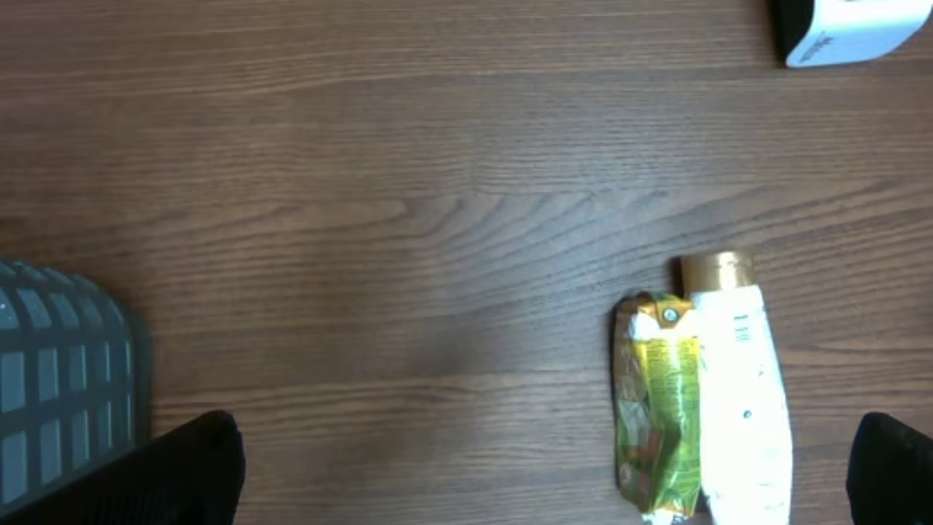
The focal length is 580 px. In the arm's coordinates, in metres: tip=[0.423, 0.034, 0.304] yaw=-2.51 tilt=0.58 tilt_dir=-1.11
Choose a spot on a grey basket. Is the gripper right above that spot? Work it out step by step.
Grey basket: pixel (57, 371)
Going straight down, the gripper lands at: (484, 338)
Error right in the picture ≈ -0.211 m
Error up in the picture ≈ -0.011 m
Picture right, in the arm's axes = (cos(yaw), sin(yaw)) = (cos(-2.51), sin(-2.51)) = (-0.807, -0.590)
Picture up, in the arm's axes = (-sin(yaw), cos(yaw)) = (0.590, -0.807)
Move = error right × picture right + error up × picture up = -0.211 × (-0.807, -0.590) + (-0.011) × (0.590, -0.807) = (0.164, 0.133) m
New position = tip + move = (0.423, 0.034) + (0.164, 0.133) = (0.587, 0.167) m
Distance to move = √(0.164² + 0.133²) = 0.211 m
Lined up (within 0.02 m)? 0.211 ≥ 0.02, so no
